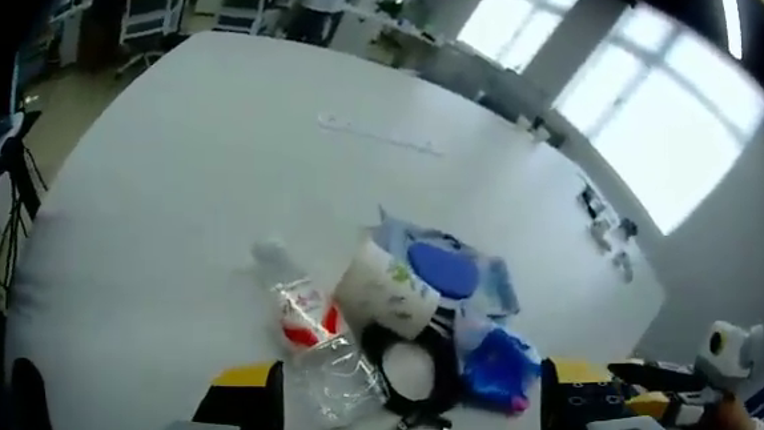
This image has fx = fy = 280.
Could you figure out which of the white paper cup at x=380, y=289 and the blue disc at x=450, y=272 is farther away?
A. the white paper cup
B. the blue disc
B
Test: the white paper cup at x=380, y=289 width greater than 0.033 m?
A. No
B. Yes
B
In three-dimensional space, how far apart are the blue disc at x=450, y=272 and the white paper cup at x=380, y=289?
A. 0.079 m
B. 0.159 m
B
